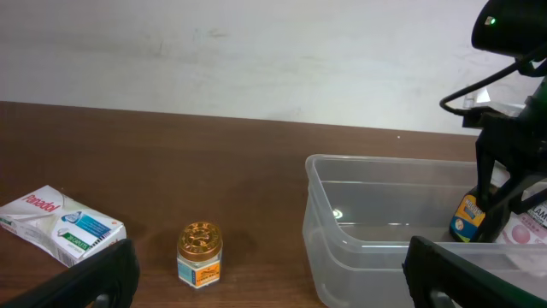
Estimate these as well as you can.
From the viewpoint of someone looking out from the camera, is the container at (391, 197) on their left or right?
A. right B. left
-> A
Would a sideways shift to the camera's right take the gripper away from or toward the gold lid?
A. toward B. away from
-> B
